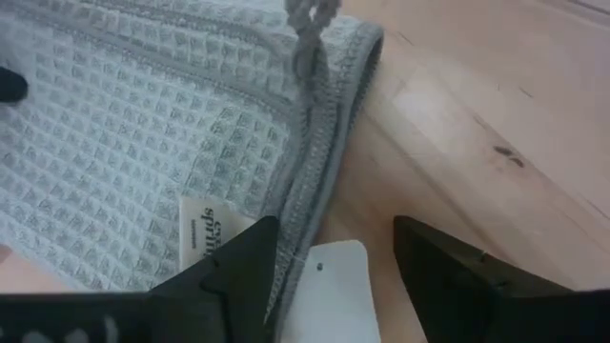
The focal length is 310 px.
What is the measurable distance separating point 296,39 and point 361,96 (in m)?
0.030

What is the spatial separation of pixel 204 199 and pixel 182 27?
0.067 meters

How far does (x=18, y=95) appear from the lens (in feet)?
0.446

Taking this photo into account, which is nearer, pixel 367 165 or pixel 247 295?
pixel 247 295

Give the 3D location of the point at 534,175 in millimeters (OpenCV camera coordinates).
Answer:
(68, 1, 91)

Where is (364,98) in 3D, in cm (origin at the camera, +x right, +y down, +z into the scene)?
(2.0, -2.5, 10.3)

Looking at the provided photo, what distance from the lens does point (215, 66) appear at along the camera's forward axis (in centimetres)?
11.5

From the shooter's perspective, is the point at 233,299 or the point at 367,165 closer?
the point at 233,299

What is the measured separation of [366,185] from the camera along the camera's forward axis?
0.103 metres

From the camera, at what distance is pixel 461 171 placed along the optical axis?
9.6cm

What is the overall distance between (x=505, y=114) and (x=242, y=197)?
89mm

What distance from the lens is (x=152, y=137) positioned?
4.75 inches

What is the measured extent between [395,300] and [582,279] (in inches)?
2.09

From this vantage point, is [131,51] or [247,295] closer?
[247,295]

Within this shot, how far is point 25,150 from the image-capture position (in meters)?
0.135

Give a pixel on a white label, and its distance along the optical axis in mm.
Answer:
(202, 239), 103 mm

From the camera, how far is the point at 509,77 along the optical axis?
0.093 m

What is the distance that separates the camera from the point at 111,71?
128 millimetres
